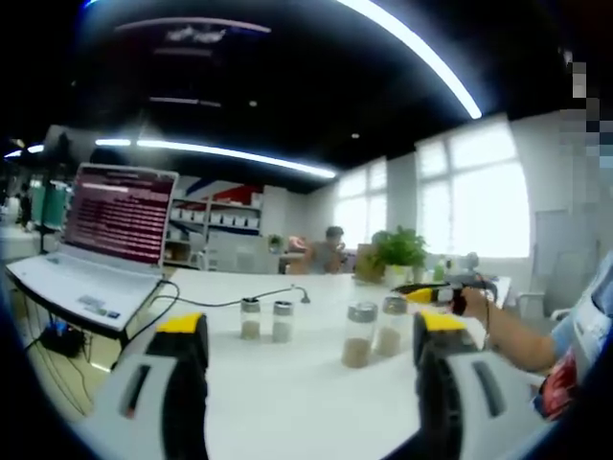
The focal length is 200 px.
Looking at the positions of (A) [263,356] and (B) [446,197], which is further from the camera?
(B) [446,197]

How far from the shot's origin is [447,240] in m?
2.223

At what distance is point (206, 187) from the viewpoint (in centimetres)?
492.9

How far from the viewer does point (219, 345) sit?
328mm

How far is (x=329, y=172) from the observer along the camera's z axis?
14.043 feet

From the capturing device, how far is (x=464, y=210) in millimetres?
2031

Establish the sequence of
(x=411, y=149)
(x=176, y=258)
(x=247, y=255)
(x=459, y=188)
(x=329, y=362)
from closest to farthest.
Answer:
(x=329, y=362) → (x=247, y=255) → (x=459, y=188) → (x=411, y=149) → (x=176, y=258)

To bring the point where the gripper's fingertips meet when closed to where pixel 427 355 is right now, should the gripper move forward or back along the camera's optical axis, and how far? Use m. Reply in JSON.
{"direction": "back", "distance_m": 0.064}

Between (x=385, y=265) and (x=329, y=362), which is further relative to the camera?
(x=385, y=265)

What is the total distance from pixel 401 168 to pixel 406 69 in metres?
1.803

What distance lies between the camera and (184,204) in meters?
4.528

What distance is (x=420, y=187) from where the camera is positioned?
2711 mm

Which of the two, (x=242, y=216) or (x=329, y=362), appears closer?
(x=329, y=362)

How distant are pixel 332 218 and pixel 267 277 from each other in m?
3.780

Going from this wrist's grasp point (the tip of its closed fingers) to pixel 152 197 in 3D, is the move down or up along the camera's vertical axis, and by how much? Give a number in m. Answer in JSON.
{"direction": "up", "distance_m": 0.120}

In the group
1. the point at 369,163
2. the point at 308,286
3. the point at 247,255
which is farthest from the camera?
the point at 369,163

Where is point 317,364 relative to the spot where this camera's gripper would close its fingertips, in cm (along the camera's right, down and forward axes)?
(1.3, 20.8, 18.8)

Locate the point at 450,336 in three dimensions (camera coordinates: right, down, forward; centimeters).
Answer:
(6.3, 5.0, 6.5)

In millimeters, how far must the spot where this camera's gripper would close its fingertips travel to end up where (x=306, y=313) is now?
533

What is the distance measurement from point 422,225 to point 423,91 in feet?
6.122

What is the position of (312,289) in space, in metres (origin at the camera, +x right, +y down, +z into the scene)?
(0.003, 0.312, 0.967)

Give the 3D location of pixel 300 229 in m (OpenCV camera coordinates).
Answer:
(-0.349, 0.061, 5.904)

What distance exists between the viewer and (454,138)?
2.117 metres

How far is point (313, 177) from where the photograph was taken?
543.3 centimetres

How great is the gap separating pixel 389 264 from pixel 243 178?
16.730 feet

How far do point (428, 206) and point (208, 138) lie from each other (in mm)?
4000

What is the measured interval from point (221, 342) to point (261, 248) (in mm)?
1341
